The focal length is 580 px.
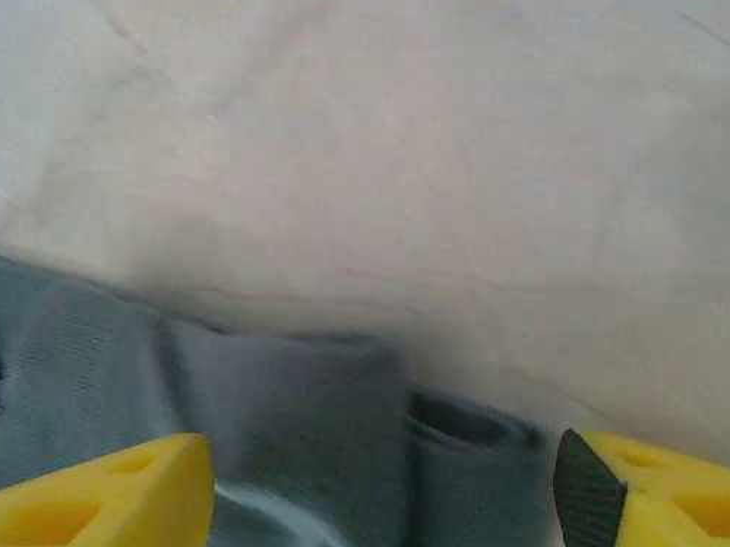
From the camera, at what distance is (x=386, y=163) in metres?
0.114

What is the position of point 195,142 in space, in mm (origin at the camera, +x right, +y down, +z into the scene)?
(-42, -32, 141)

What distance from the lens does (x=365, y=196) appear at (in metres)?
0.117

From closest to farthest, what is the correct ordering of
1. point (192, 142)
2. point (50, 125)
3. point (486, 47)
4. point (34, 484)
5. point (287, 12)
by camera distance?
point (34, 484), point (486, 47), point (287, 12), point (192, 142), point (50, 125)

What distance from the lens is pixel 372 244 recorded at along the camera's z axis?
11.8cm

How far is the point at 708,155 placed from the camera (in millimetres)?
85

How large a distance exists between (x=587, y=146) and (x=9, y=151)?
178mm

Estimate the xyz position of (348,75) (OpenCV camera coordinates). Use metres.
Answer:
(-0.003, -0.040, 0.115)

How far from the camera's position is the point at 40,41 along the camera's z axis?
16.8 cm

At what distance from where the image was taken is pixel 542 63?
0.095 m

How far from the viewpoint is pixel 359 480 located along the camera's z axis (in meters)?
0.105

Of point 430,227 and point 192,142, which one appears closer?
point 430,227

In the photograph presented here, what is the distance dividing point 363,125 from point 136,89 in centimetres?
7.1

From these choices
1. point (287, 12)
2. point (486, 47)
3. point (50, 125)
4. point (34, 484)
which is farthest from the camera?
point (50, 125)

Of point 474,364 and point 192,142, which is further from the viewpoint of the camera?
point 192,142

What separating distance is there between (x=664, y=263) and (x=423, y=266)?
0.140 feet

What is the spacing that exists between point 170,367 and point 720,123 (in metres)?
0.114

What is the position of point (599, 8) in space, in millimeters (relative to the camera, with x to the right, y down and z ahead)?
(38, -43, 89)

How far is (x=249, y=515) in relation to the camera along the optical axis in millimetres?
115

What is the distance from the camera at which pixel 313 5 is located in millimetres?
117

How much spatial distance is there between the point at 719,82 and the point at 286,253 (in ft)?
0.290

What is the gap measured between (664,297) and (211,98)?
0.106 meters

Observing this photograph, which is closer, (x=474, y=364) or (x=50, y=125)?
(x=474, y=364)
